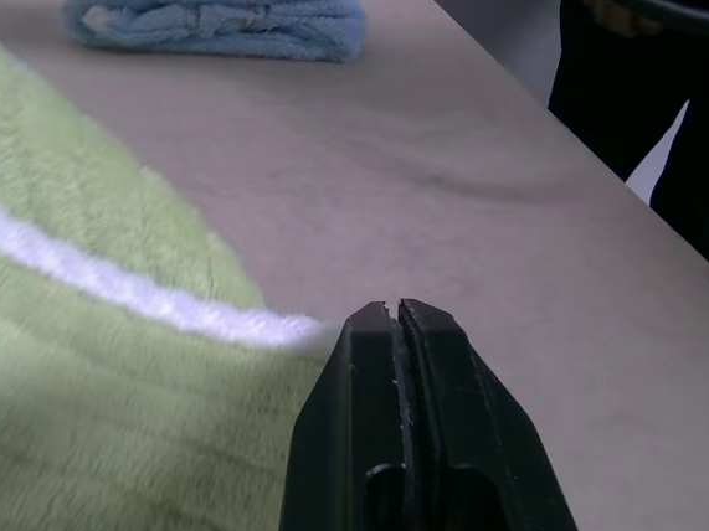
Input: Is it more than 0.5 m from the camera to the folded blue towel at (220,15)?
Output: no
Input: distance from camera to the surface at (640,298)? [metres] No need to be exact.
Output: 0.16
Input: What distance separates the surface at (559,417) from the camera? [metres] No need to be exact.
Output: 0.12
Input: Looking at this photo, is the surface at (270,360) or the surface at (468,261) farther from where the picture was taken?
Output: surface at (468,261)
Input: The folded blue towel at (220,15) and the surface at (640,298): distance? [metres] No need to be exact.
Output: 0.23
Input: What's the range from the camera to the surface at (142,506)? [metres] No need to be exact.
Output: 0.07
